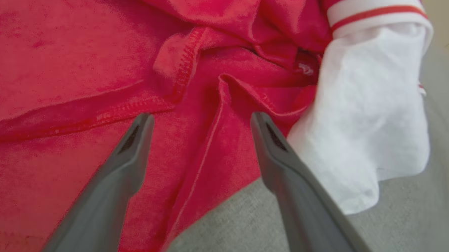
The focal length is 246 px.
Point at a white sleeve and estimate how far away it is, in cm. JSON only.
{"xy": [370, 109], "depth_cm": 10.4}
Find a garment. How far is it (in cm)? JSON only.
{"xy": [1, 49], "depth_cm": 10.5}
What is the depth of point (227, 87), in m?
0.135
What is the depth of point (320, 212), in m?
0.063
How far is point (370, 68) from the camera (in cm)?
10.4
